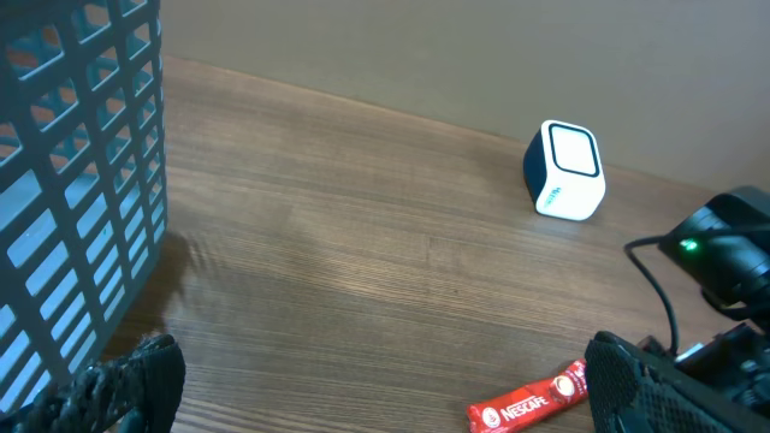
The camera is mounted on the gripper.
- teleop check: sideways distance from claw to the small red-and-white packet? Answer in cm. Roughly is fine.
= 10 right
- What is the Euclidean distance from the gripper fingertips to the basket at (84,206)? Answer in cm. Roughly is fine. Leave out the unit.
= 19
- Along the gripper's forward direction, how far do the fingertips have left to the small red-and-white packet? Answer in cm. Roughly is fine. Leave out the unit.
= 15
